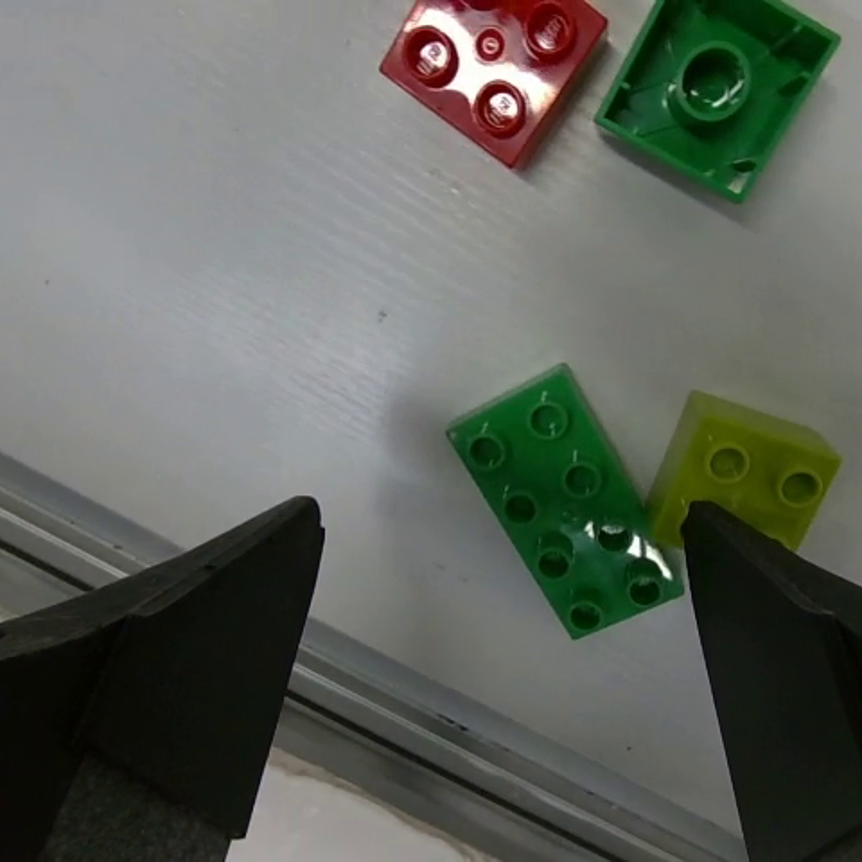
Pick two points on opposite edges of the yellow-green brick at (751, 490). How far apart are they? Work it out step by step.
True size ≈ 3.4 cm
Endpoints: (664, 462), (815, 512)
Apparent size = √((815 - 664)² + (512 - 462)²) = 159 px
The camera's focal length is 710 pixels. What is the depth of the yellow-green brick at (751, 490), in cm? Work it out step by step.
Depth = focal length × true size / apparent size = 710 × 3.4 / 159 = 15.2 cm
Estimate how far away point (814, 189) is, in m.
0.149
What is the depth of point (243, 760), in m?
0.112
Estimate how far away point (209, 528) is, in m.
0.191
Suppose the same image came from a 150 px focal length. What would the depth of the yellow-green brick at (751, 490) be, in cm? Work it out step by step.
Depth = focal length × true size / apparent size = 150 × 3.4 / 159 = 3.2 cm
